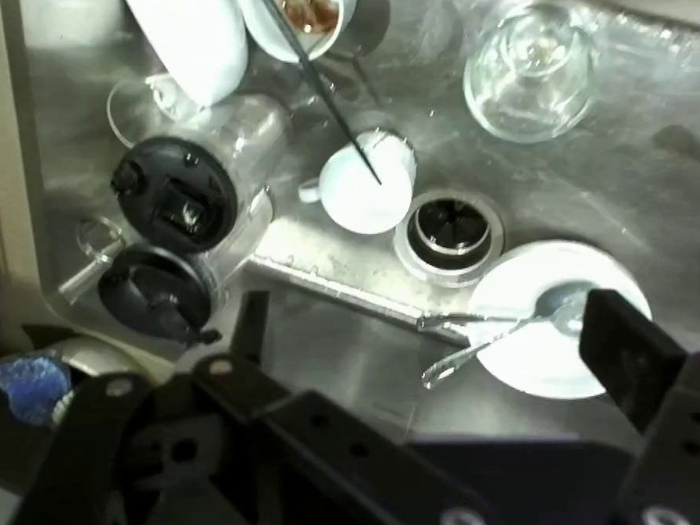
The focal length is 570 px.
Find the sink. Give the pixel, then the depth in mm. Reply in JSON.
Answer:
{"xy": [641, 209], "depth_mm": 557}

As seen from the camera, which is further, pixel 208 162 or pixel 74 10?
pixel 74 10

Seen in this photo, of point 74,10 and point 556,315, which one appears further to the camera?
point 556,315

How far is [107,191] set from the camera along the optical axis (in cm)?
56.2

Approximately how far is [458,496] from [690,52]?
52.4cm

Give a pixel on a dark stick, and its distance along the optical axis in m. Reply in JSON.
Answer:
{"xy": [328, 102], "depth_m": 0.557}

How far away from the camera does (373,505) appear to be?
0.073 m

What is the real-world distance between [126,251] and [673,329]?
0.545 m

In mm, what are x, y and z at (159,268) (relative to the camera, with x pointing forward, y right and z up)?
(476, -160, -5)

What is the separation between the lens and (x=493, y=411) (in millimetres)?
610

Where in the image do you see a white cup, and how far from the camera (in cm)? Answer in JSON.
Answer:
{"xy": [355, 205], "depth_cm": 55.6}

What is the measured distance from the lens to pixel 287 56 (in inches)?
20.23

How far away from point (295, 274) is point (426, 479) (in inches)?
24.60

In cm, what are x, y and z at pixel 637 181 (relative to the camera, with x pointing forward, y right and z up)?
(54.5, 26.6, 7.5)

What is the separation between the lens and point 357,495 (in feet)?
0.247

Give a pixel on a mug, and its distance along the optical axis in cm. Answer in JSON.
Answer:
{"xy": [348, 9], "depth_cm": 50.2}

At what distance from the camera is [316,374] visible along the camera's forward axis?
0.598 metres

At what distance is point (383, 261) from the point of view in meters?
0.661

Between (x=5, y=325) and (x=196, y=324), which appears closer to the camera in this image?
(x=196, y=324)

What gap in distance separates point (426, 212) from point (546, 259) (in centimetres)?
14.1

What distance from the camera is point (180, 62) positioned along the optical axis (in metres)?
0.516
